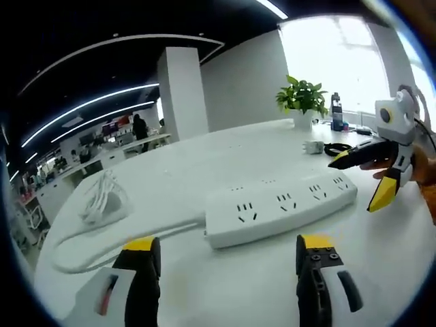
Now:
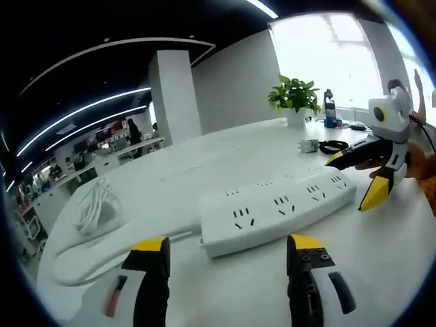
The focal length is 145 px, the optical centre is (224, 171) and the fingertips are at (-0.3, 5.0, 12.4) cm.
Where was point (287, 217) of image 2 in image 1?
[289, 214]
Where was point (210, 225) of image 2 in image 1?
[214, 218]
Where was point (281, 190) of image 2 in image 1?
[284, 188]
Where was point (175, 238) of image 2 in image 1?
[178, 230]
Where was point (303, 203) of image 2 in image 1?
[305, 201]
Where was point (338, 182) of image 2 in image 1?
[339, 183]
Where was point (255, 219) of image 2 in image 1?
[257, 214]
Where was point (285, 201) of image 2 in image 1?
[288, 199]
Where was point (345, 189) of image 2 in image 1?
[346, 190]
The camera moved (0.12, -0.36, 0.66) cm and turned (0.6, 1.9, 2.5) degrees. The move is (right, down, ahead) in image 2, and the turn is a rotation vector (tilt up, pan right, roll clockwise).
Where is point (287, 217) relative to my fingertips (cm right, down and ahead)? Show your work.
Match in image 1: (289, 214)
Lens distortion: small
With the camera's turn undone = (289, 214) rotated by (-0.6, -1.9, -2.5) degrees = (285, 212)
Shift in y = 212 - 217 = -5 px, too small to triangulate
Estimated depth: about 12.5 cm
Right of the camera: about 6.0 cm
Down from the camera: about 4.4 cm
Offset = (right, down, depth) - fingertips = (6.0, 4.4, 12.5) - (-0.3, 5.0, 12.4) = (6.3, -0.6, 0.1) cm
Is that point where the fingertips would close? no
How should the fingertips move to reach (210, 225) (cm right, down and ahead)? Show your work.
Match in image 1: (214, 218)
Lens distortion: small
With the camera's turn undone = (214, 218) rotated by (-0.6, -1.9, -2.5) degrees = (211, 220)
Shift in y = 220 - 225 = -5 px, too small to triangulate
Estimated depth: about 13.2 cm
Right of the camera: about -1.3 cm
Down from the camera: about 5.2 cm
Offset = (right, down, depth) - fingertips = (-1.3, 5.2, 13.2) - (-0.3, 5.0, 12.4) = (-1.0, 0.2, 0.8) cm
Is that point where the fingertips would close? maybe
